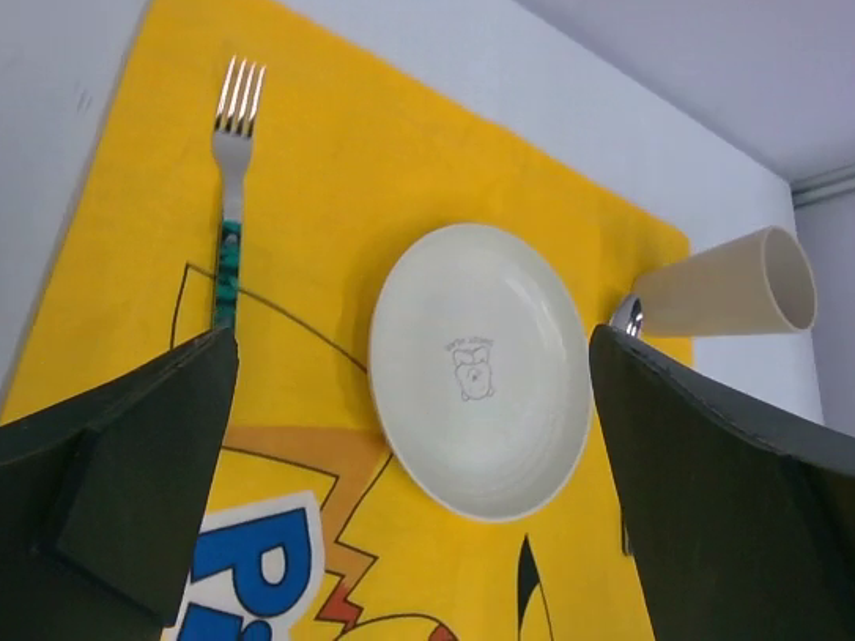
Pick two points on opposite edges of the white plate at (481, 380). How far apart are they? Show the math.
Actual size ≈ 19.7 cm
Edges: (464, 224), (495, 520)
Size in the image = sqrt((495 - 464)^2 + (520 - 224)^2) = 298 px
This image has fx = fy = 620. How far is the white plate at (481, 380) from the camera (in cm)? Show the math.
Depth = focal length * actual size / size in the image = 620 * 19.7 / 298 = 41.0 cm
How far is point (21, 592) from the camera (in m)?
0.070
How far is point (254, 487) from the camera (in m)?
0.330
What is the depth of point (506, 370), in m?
0.448
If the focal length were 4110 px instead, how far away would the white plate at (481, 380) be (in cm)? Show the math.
Depth = focal length * actual size / size in the image = 4110 * 19.7 / 298 = 271.7 cm
